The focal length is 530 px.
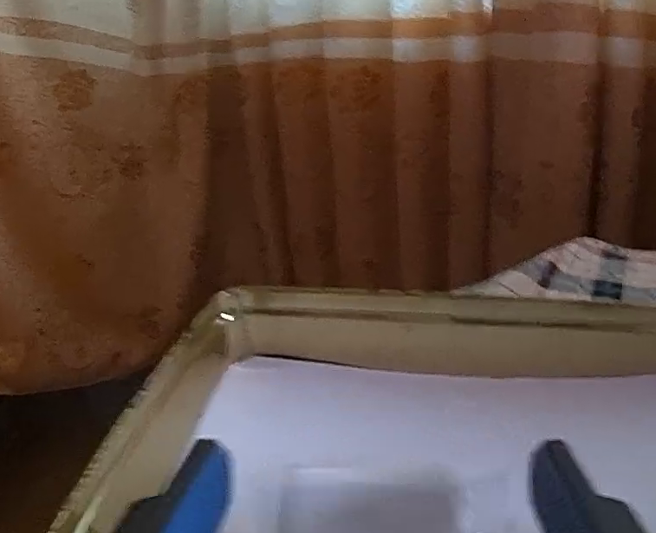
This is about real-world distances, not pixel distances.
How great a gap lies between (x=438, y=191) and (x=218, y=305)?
0.569 metres

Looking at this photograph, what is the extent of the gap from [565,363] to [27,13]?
933 millimetres

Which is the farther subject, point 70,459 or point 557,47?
point 70,459

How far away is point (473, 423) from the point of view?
0.693ft

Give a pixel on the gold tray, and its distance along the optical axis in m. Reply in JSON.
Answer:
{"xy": [481, 318], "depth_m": 0.228}

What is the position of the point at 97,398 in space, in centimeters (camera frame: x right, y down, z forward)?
(-54.6, 29.6, 113.4)

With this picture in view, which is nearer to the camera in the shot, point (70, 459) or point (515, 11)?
point (515, 11)

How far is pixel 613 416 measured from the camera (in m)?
0.200

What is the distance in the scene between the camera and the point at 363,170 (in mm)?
864

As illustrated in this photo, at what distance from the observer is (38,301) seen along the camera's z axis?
858mm

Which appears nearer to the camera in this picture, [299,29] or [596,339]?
[596,339]

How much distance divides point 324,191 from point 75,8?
0.594m

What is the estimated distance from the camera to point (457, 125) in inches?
25.95

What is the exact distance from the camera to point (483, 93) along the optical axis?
626mm

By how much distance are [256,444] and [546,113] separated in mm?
493

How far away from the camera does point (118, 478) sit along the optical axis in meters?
0.161

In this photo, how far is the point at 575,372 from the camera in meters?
0.224

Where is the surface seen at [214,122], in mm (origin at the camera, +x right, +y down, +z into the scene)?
(-248, -312, 1105)
